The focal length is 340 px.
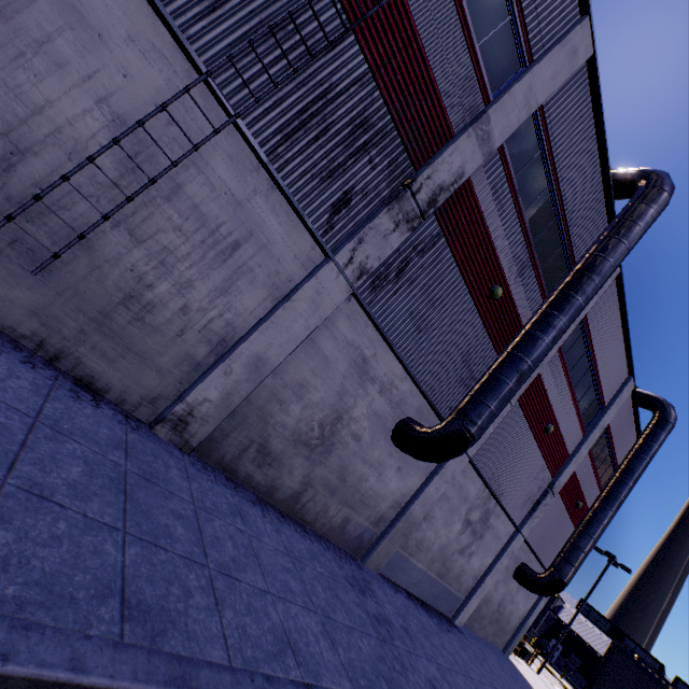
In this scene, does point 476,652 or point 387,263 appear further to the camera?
point 476,652

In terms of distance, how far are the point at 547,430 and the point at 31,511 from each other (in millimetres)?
16570

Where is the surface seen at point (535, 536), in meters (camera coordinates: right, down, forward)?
(9.77, 9.82, 17.61)

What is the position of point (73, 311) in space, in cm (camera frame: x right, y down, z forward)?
(-435, -53, 554)

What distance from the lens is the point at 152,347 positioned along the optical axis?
6254mm

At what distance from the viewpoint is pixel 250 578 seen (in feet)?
16.5

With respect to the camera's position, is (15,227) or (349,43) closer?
(15,227)

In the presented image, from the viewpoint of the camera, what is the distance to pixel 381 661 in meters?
6.23

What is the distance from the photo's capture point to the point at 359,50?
6.69 metres

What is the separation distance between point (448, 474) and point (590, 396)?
9.91 metres

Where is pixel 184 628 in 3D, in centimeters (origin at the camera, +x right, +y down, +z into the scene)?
(-156, 278, 337)

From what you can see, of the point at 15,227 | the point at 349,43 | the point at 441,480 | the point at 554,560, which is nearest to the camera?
the point at 15,227

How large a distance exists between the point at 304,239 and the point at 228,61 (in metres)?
3.03

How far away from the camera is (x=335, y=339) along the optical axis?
8211mm

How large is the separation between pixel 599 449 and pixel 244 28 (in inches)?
927

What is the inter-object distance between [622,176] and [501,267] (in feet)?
20.8

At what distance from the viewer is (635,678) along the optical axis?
9.86m

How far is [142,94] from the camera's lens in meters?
5.25

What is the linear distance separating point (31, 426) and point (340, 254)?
5.73 meters

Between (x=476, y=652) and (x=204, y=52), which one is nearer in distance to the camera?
(x=204, y=52)

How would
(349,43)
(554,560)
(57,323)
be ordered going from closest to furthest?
(57,323), (349,43), (554,560)

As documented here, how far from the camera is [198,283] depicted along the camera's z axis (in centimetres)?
636

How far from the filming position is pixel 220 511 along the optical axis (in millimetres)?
5984
